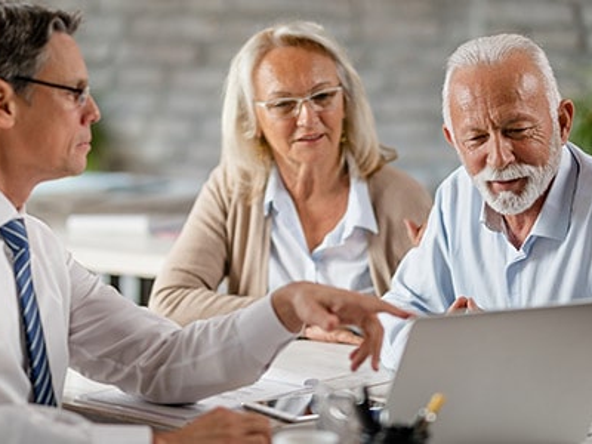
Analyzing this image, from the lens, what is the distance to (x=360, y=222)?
323 cm

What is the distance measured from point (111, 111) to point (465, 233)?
429cm

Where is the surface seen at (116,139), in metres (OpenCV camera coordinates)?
(-0.85, -0.39, 6.70)

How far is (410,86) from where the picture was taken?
6.01 m

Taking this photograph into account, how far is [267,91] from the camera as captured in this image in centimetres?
333

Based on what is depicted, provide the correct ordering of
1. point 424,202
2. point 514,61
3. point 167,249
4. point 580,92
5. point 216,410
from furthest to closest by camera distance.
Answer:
point 580,92 > point 167,249 > point 424,202 > point 514,61 > point 216,410

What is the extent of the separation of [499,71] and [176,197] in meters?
3.63

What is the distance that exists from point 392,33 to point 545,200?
3675 mm

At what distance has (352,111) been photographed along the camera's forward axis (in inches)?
133

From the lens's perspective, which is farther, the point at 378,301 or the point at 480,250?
the point at 480,250

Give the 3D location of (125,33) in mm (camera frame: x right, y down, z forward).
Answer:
(-794, -876, 6584)

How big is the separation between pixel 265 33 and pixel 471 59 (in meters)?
1.02

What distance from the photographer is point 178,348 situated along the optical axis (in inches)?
87.6

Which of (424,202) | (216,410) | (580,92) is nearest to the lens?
(216,410)

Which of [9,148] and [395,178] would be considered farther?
[395,178]

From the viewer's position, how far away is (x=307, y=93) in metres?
3.30

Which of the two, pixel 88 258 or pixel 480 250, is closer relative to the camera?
pixel 480 250

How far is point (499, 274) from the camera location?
8.21 ft

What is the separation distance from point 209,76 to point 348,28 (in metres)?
0.75

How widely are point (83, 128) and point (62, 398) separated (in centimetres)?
46

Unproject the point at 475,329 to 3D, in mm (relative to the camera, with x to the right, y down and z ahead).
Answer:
(224, 134, 1764)

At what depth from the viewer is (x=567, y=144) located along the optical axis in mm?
2508

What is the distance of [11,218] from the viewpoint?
2040mm
